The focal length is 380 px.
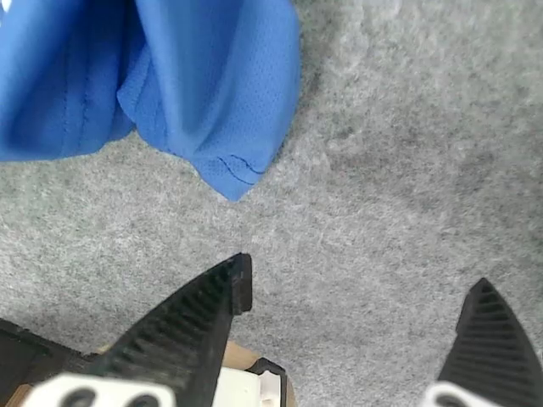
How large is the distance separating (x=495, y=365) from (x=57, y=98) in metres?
0.132

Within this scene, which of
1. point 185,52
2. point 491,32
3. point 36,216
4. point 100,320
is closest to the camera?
point 185,52

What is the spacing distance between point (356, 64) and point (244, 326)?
146 millimetres

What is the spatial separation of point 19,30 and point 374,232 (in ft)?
0.506

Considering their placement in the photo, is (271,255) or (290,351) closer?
(271,255)

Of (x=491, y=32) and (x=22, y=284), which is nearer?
(x=491, y=32)

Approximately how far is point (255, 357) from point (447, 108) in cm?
17.0

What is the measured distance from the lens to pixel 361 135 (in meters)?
0.165

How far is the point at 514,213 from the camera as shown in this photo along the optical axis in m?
0.181

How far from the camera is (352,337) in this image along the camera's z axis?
215 mm

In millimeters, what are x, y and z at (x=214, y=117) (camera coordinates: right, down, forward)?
(-20, -27, 120)

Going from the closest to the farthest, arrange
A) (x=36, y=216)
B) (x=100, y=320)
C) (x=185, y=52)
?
(x=185, y=52) < (x=36, y=216) < (x=100, y=320)

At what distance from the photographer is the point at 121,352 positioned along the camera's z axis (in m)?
0.082

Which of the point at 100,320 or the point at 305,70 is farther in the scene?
the point at 100,320

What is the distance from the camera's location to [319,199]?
0.584ft

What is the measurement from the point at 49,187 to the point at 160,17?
0.406ft

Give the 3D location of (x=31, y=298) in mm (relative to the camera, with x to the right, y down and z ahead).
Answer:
(-133, 50, 205)

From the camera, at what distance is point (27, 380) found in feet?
0.720

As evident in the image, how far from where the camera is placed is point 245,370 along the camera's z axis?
0.763 feet

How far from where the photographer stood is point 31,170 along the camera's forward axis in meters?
0.173

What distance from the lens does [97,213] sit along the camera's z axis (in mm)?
182

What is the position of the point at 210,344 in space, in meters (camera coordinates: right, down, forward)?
(-0.017, 0.034, 0.092)

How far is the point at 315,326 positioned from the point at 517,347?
0.132 meters
